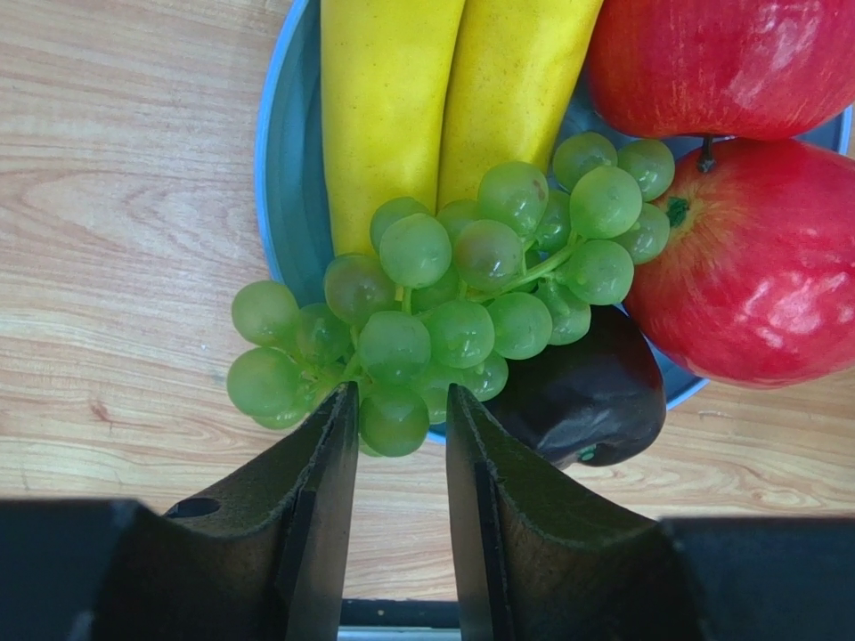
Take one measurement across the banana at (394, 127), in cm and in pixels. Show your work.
Real size ≈ 3.1 cm
Edge pixels: (322, 127), (441, 127)
Apparent size = 441 - 322 = 119 px
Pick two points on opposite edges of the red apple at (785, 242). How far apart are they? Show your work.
Real size ≈ 7.2 cm
Edge pixels: (741, 385), (816, 147)
Apparent size = sqrt((816 - 741)^2 + (385 - 147)^2) = 250 px
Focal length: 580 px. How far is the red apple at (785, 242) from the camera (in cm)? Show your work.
Depth = focal length * real size / apparent size = 580 * 7.2 / 250 = 16.7 cm
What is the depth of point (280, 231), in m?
0.174
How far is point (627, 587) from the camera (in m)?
0.037
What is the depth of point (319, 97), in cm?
17.2
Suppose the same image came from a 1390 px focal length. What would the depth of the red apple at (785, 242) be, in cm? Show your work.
Depth = focal length * real size / apparent size = 1390 * 7.2 / 250 = 40.0 cm
